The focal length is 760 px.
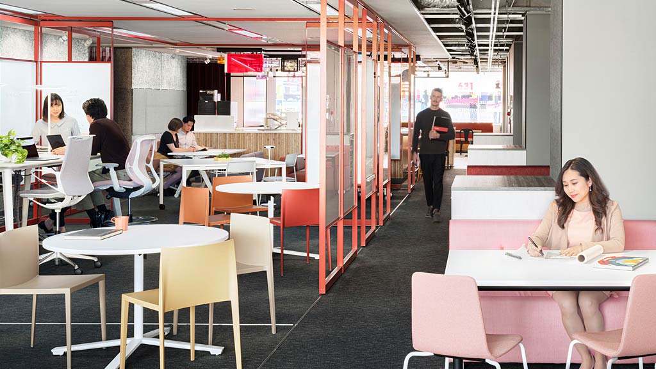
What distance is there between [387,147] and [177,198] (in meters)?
4.37

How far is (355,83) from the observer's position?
24.4 ft

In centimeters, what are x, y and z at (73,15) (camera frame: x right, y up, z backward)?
(-351, 233, -1044)

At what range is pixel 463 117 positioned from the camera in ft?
105

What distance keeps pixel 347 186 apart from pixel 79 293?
8.47ft

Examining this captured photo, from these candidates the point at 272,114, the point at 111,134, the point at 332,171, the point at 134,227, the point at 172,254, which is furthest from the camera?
the point at 272,114

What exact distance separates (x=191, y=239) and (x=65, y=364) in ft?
3.42

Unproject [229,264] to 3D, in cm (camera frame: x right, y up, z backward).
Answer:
(-52, -42, -399)

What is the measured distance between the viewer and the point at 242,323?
210 inches

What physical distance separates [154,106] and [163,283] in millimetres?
14492

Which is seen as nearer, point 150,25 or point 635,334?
point 635,334

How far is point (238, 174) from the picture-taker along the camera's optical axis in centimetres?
1104

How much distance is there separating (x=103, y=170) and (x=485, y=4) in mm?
6884

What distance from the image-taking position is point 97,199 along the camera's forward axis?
8.90 metres

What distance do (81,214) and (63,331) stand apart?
6202 millimetres

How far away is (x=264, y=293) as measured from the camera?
6.27 m

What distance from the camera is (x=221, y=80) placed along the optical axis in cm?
2123

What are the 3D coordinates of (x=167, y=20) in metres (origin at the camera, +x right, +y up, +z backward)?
(-2.29, 2.35, -10.84)

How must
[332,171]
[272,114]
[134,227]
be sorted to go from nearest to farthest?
[134,227] < [332,171] < [272,114]

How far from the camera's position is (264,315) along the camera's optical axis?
18.2ft

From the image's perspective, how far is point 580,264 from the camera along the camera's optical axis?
12.3 feet

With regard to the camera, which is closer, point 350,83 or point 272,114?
point 350,83

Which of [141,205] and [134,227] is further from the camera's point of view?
[141,205]
